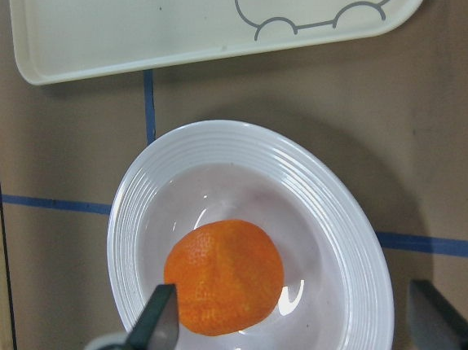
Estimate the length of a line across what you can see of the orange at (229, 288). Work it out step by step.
Real size: about 6.6 cm
Edges: (205, 224), (245, 328)
Size in the image = sqrt((245 - 205)^2 + (328 - 224)^2) = 111 px
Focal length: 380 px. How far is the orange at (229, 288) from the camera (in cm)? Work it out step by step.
Depth = focal length * real size / size in the image = 380 * 6.6 / 111 = 22.6 cm
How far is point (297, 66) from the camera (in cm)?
25.2
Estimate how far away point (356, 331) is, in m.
0.225
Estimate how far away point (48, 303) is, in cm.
41.4
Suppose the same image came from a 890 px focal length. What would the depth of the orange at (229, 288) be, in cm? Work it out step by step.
Depth = focal length * real size / size in the image = 890 * 6.6 / 111 = 52.9 cm
